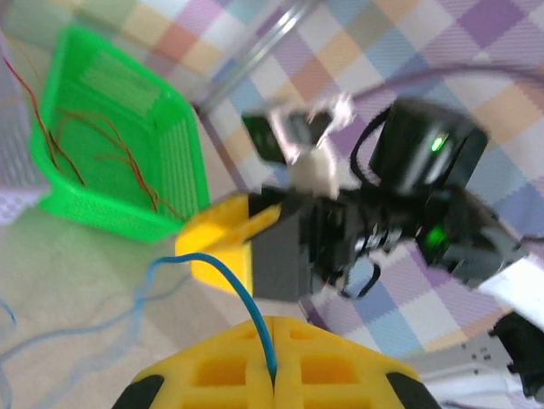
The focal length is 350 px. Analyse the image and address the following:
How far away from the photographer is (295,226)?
205 millimetres

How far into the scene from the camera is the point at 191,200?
58.2 cm

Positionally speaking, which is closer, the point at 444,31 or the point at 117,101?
the point at 117,101

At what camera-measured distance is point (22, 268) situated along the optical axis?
1.292ft

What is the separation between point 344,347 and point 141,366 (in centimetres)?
43.4

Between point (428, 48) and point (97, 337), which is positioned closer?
point (97, 337)

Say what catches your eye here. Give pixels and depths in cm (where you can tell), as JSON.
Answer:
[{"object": "green basket", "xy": [114, 215], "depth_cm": 45.5}, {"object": "blue cable", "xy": [242, 292]}]

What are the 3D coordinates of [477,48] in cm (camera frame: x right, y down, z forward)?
(41.4, -31.5, 70.3)

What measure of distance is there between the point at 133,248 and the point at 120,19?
0.468 meters

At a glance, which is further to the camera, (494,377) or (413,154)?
(494,377)

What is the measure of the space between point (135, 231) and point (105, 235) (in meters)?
0.043

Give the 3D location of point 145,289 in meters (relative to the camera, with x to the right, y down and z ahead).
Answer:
(-0.181, 0.122, 0.504)

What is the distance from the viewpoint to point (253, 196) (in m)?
0.266

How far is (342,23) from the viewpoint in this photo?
0.845 m

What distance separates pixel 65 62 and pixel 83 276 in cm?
38.2

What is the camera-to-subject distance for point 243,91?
0.988 meters

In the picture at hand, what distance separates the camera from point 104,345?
413 mm

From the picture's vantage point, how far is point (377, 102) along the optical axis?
0.804 m
